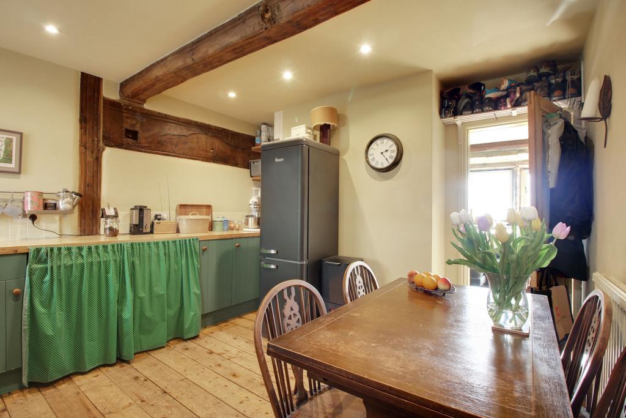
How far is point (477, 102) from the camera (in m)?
2.91
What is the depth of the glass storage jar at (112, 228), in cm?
281.6
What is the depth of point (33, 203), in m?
2.52
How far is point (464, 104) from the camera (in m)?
2.96
